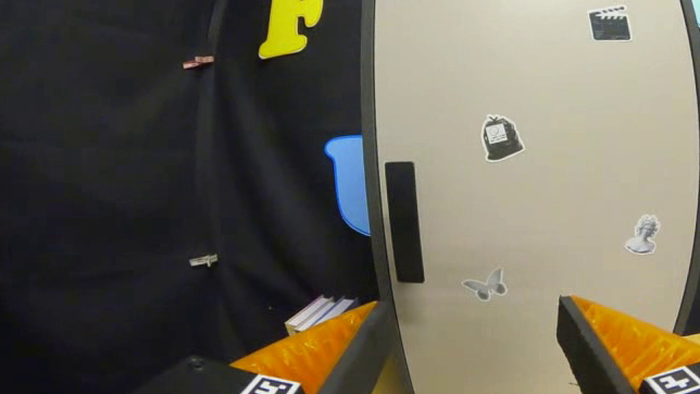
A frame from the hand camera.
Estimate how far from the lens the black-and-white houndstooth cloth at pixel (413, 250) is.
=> Not in view
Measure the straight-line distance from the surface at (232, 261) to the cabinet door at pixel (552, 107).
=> Approx. 105.0 centimeters
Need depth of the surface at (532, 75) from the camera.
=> Approx. 29.5 centimeters
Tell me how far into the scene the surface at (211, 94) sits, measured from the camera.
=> Approx. 101.9 centimeters
